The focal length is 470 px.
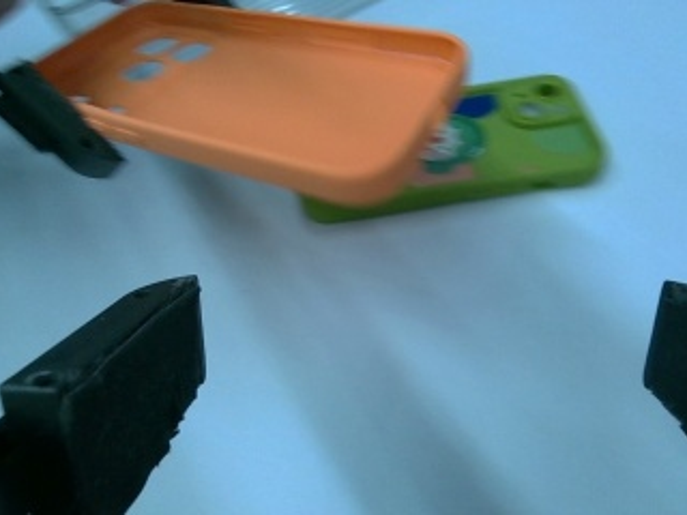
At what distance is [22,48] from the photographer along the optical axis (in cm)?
40.3

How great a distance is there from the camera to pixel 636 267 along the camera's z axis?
0.19 metres

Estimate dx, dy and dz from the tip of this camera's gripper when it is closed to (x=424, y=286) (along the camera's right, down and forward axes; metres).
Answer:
(0.019, 0.006, 0.094)

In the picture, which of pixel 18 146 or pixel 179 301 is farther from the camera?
pixel 18 146

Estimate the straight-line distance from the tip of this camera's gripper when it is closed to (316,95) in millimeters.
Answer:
84

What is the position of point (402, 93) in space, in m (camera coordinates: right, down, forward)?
(0.020, -0.054, 0.152)

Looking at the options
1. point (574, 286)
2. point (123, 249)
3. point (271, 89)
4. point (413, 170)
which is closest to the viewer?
point (413, 170)

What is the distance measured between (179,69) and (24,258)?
0.15m

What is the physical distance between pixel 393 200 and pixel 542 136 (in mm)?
83

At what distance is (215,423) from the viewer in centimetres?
18.9

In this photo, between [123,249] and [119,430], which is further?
[123,249]

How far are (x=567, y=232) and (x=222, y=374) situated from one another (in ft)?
0.54

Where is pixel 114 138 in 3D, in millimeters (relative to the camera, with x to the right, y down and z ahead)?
(-77, -40, 163)

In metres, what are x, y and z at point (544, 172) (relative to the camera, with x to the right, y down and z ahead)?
(0.095, -0.040, 0.215)

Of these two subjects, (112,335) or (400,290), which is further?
(400,290)

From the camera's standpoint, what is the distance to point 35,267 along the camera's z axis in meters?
0.26

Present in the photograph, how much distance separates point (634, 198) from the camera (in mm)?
210

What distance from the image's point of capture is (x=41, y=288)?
24.9 centimetres

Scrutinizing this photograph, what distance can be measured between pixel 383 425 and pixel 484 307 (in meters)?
0.06

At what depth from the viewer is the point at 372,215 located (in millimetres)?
232

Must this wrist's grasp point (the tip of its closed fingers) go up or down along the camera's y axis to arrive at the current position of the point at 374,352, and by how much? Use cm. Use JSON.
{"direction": "down", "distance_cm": 3.3}

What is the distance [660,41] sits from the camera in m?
0.27

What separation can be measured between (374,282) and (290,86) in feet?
0.30

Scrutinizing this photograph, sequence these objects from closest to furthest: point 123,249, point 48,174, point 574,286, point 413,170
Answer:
point 413,170
point 574,286
point 123,249
point 48,174

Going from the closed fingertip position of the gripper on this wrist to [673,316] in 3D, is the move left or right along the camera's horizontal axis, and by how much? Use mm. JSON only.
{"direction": "right", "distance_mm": 40}

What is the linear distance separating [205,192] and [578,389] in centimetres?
21.1

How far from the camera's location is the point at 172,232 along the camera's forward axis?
25.4 cm
